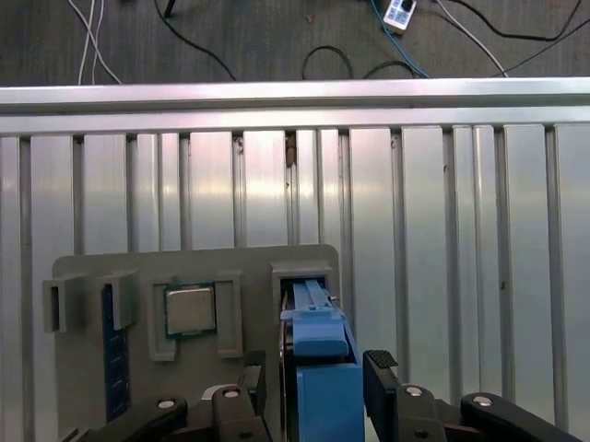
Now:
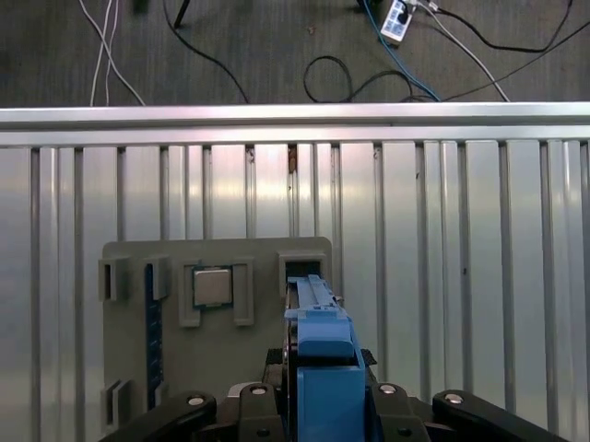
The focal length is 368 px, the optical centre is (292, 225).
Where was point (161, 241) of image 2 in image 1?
[127, 254]
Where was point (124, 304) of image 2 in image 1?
[80, 335]
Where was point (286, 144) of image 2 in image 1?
[282, 130]
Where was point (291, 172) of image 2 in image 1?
[289, 166]
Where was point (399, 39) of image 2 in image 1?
[403, 27]
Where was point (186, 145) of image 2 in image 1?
[159, 132]
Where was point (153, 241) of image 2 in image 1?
[116, 254]
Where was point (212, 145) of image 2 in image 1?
[191, 132]
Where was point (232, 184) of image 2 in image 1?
[217, 181]
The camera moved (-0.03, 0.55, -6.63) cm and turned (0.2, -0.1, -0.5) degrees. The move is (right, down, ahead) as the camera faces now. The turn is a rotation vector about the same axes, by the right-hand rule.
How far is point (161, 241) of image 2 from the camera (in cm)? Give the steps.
Match in image 1: (127, 254)
Lens distortion: small
Without the rotation = (127, 254) rotated by (-0.2, 0.1, 0.5) degrees = (127, 254)
Disparity in x = 127 − 161 = -34 px
Pixels from centre = 127 − 292 = -165 px
Depth = (focal length × move right − pixels from centre × move ahead) / disparity = (368 × (-0.03) − (-165) × (-6.63)) / (-34) = (-11.04 − 1093.95) / (-34) = -1104.99 / (-34) = 32.5 cm
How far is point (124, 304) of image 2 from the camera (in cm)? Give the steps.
Match in image 1: (80, 335)
Lens distortion: small
Without the rotation = (80, 335) rotated by (-0.2, 0.1, 0.5) degrees = (80, 334)
Disparity in x = 80 − 124 = -44 px
Pixels from centre = 80 − 292 = -212 px
Depth = (focal length × move right − pixels from centre × move ahead) / disparity = (368 × (-0.03) − (-212) × (-6.63)) / (-44) = (-11.04 − 1405.56) / (-44) = -1416.6 / (-44) = 32.2 cm
